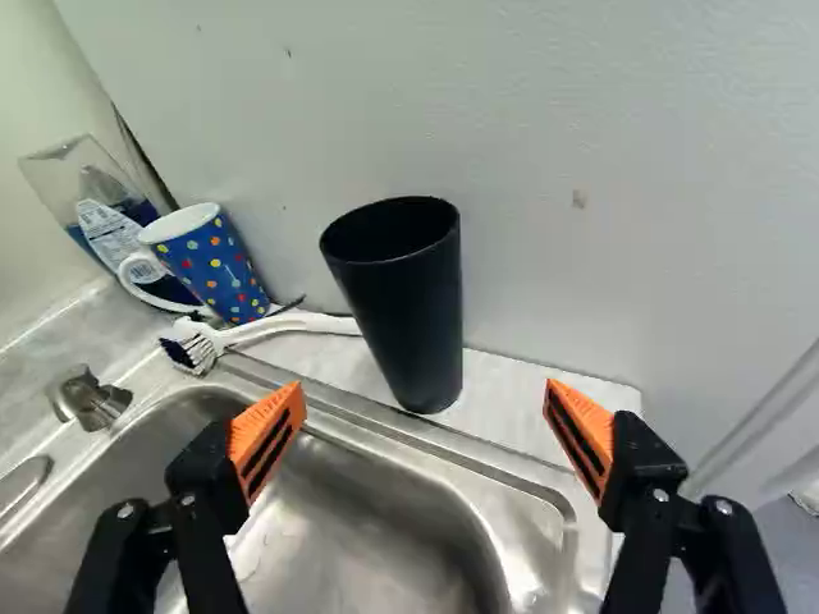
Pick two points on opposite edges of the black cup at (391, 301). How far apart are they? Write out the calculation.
Real span ~ 16.5 cm
Edge pixels: (388, 199), (394, 397)
Apparent span = sqrt((394 - 388)**2 + (397 - 199)**2) = 198 px
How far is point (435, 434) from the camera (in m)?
0.266
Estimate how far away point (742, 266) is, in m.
0.177
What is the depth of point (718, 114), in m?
0.141
